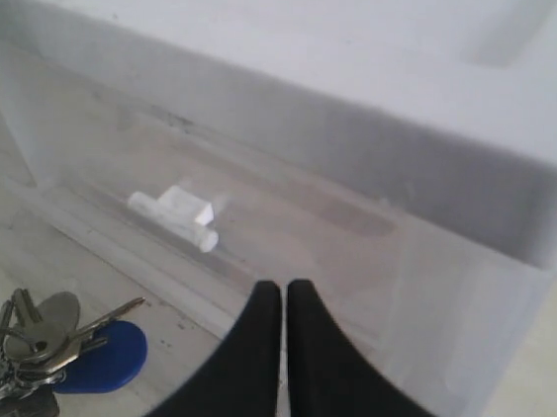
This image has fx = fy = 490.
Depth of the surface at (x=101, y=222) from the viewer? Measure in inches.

roughly 15.3 inches

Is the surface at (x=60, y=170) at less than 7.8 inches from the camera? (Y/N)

N

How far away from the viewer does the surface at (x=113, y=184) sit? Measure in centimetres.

roughly 42.1 centimetres

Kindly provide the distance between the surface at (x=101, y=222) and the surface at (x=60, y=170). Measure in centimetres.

roughly 8.1 centimetres

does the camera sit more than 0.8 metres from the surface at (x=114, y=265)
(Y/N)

N

